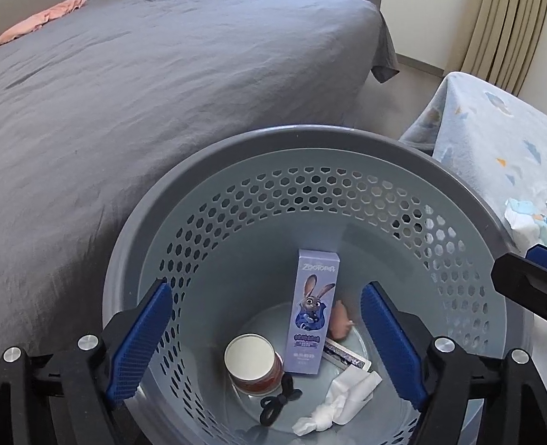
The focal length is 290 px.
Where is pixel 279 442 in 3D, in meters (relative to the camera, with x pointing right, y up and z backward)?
(0.008, -0.256, -0.269)

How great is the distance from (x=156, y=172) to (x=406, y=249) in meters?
0.236

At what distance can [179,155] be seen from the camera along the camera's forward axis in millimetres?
225

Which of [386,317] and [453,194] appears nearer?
[386,317]

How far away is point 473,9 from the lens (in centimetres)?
106.3

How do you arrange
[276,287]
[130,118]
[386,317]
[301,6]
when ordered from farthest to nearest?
1. [301,6]
2. [276,287]
3. [130,118]
4. [386,317]

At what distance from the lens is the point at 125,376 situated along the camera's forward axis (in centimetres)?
6.9

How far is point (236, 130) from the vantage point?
278mm

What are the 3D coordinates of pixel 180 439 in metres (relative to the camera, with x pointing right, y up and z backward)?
(-0.037, -0.088, -0.089)

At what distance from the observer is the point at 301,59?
1.260 ft

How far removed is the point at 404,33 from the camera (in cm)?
148.8

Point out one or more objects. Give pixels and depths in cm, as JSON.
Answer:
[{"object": "round grey perforated plastic basket", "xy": [455, 198], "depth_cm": 20.1}, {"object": "crumpled white tissue", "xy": [338, 403], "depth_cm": 29.3}]

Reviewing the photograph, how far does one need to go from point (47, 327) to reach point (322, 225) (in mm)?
265

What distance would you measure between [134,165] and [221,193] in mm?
74

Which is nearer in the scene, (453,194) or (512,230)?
(512,230)

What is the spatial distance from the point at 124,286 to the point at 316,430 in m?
0.286

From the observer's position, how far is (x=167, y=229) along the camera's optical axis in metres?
0.191

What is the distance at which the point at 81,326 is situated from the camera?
0.164 metres
